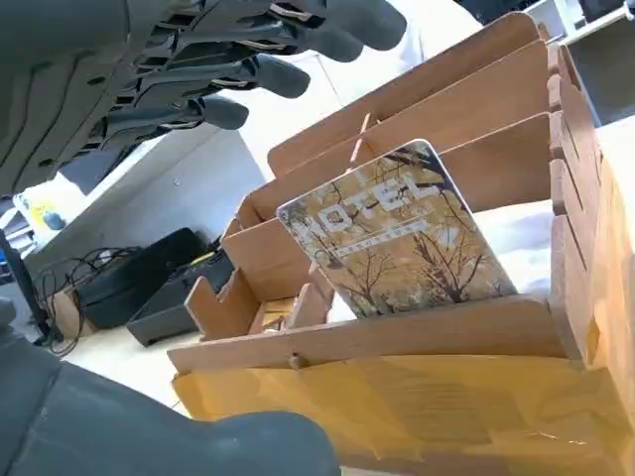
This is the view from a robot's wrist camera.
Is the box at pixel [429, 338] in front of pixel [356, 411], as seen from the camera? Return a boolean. true
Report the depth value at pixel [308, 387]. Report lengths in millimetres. around 175 mm
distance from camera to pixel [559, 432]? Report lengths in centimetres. around 12 cm
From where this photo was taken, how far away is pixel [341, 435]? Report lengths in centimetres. around 18 cm
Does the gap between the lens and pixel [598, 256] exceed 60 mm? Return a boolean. true
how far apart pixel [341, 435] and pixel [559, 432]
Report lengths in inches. around 3 in
